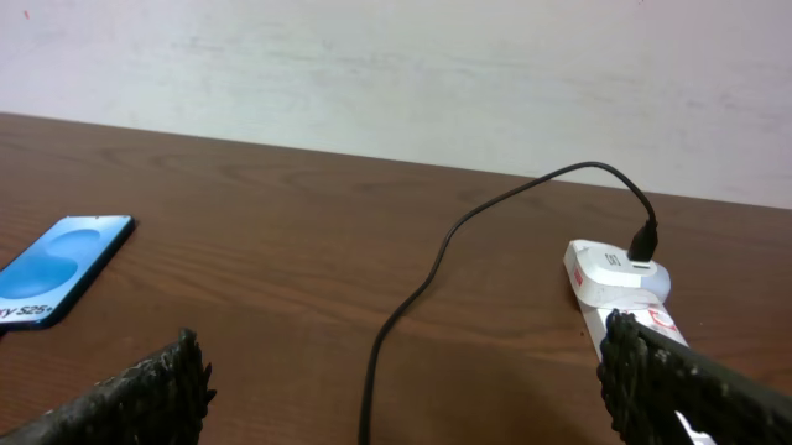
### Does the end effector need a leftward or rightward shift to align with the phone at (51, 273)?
Easy: left.

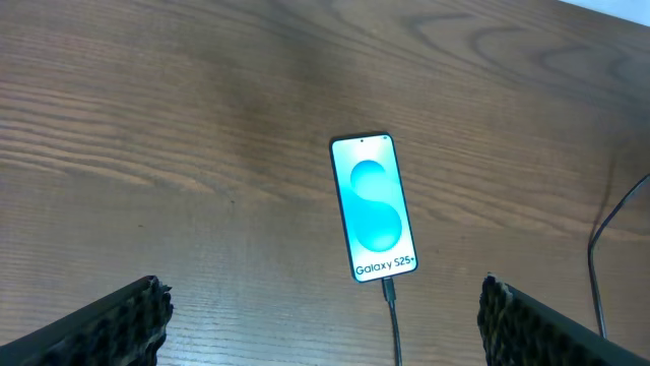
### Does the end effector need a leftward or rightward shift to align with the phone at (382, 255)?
Easy: right.

